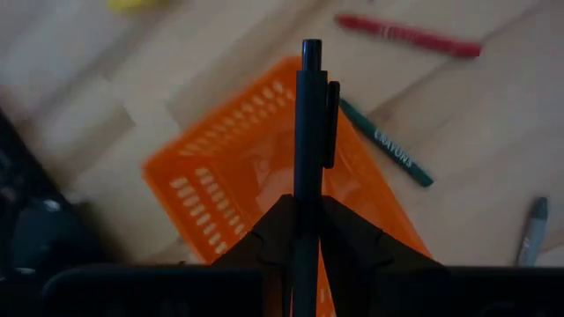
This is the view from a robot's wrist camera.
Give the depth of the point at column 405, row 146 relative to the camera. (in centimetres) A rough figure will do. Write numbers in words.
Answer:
nineteen centimetres
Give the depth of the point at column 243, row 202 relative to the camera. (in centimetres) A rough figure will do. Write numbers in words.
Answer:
twenty-two centimetres
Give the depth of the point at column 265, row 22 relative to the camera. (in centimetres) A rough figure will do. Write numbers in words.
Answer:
nineteen centimetres
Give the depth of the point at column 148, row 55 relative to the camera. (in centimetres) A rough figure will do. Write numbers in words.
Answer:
twenty-two centimetres
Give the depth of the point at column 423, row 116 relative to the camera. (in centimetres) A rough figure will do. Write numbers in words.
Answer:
eighteen centimetres
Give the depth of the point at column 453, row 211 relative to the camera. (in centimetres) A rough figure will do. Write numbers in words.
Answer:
nineteen centimetres
